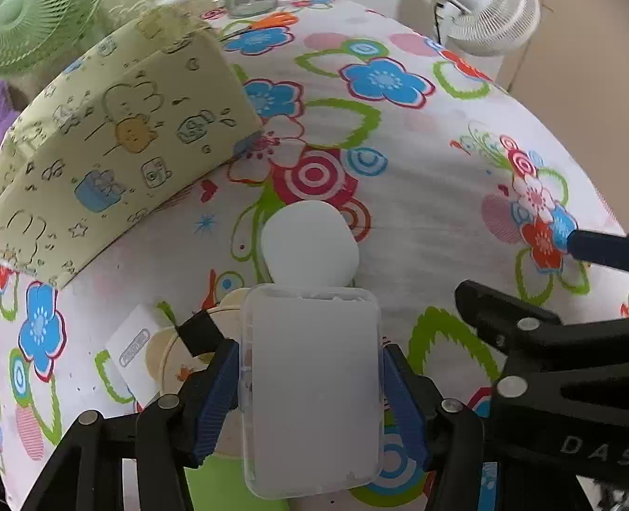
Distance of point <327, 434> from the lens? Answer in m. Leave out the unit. 0.092
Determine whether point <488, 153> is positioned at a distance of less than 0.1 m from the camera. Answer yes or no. no
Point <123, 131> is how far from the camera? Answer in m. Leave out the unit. 0.117
